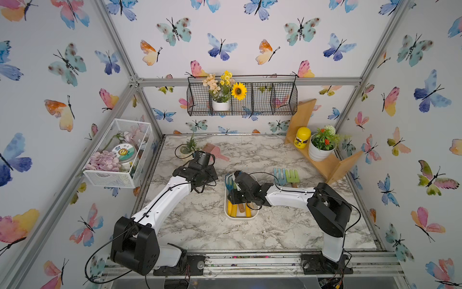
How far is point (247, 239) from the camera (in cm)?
82.1
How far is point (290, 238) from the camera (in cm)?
82.9
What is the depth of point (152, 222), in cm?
43.4
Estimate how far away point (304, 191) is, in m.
0.551
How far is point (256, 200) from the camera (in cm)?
66.9
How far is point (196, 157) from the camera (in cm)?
65.4
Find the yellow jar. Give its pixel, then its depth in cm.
(303, 133), 99.5 cm
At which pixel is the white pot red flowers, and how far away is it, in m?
(322, 142), 0.885 m
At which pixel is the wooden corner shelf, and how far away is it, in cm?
(330, 170), 95.6 cm
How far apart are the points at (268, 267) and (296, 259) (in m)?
0.126
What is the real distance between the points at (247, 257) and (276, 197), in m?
0.359
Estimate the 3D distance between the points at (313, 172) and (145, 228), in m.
0.905
